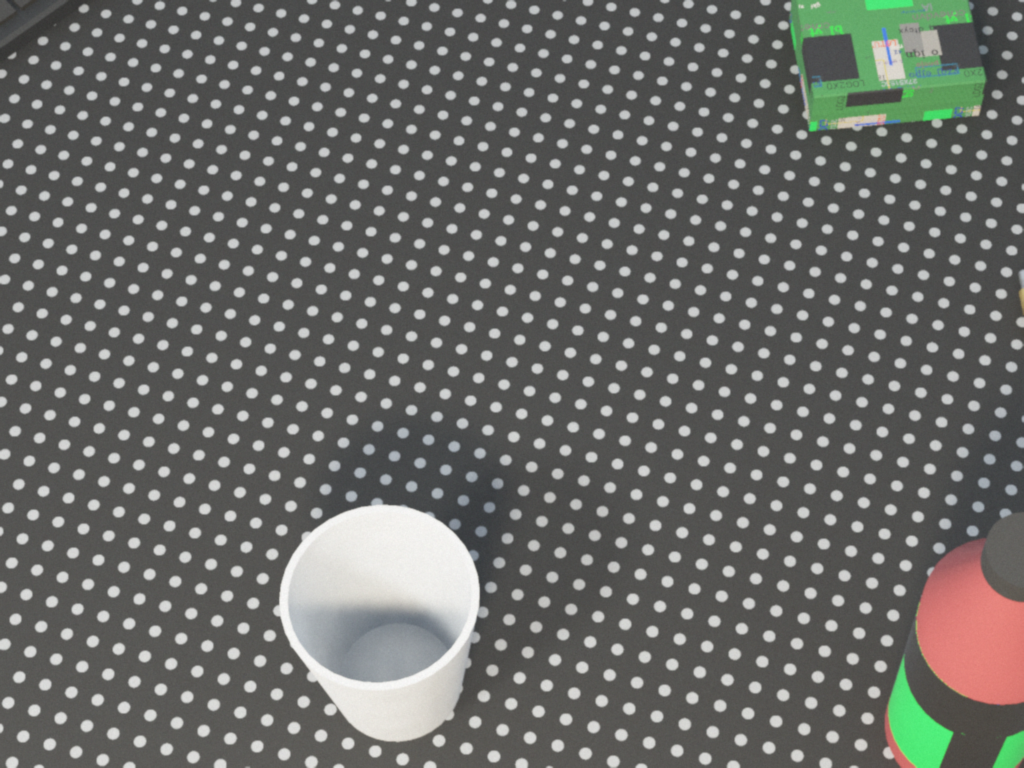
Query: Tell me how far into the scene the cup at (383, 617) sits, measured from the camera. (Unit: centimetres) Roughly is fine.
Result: 101
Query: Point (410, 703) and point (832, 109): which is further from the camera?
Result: point (832, 109)
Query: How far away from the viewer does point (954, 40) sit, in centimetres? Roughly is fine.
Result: 112
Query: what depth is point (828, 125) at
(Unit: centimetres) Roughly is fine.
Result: 113
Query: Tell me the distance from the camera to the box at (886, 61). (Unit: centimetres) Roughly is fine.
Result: 112
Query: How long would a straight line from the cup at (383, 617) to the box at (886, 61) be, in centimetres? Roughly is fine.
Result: 37
